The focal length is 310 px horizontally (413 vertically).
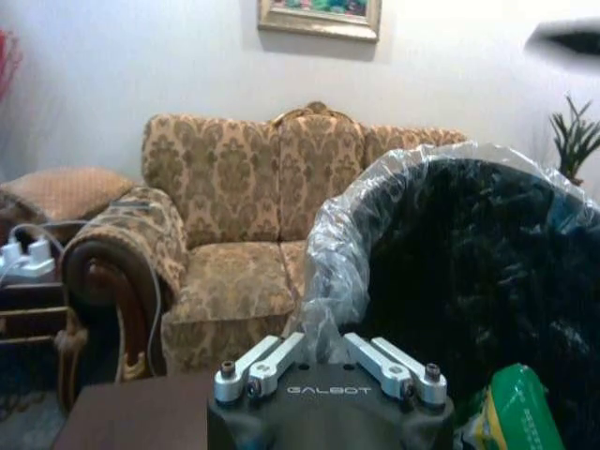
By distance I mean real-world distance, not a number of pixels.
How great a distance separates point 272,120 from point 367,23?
2.619ft

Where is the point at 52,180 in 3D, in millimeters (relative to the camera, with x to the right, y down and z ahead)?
(-1218, -167, 1467)

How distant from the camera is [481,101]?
2315 mm

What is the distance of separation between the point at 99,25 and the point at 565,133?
3.171 m

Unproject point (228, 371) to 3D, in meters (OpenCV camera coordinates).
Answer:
(-0.033, 0.048, 0.134)

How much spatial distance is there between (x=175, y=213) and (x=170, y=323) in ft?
1.951

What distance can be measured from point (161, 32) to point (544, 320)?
81.33 inches

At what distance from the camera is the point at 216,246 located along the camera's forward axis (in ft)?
5.468

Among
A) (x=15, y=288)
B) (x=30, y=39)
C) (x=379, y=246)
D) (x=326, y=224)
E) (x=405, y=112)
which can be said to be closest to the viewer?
(x=326, y=224)

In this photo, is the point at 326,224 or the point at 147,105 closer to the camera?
the point at 326,224

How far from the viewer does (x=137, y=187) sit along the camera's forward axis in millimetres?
1624

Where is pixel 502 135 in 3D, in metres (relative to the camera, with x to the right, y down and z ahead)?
(1.578, -0.542, 2.395)

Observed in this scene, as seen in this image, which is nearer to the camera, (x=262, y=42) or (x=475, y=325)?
(x=475, y=325)

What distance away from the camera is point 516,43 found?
7.466 feet

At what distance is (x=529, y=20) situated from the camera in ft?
7.399

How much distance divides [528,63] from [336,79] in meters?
1.556

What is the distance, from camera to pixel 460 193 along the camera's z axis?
10.07 inches

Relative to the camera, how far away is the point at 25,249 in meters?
1.204

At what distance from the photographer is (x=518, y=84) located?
7.727 feet

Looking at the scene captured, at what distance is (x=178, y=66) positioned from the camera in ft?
6.027

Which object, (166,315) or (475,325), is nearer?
(475,325)

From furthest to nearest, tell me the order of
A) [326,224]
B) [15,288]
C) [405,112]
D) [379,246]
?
[405,112] > [15,288] > [379,246] > [326,224]

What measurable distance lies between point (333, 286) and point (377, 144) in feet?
5.982
